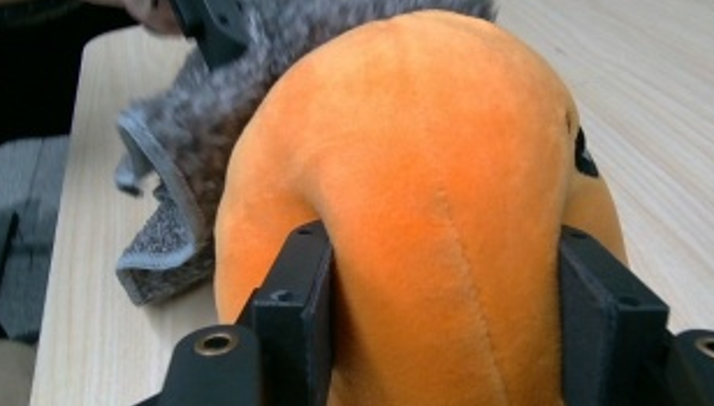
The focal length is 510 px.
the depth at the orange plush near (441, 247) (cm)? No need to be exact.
8 cm
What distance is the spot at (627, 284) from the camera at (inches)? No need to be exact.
3 in
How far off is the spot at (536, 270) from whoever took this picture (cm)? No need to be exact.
8 cm
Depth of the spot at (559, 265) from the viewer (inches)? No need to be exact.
3 in
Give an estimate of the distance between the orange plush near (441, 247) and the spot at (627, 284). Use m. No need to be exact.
0.03 m
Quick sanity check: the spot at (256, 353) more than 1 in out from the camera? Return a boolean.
true
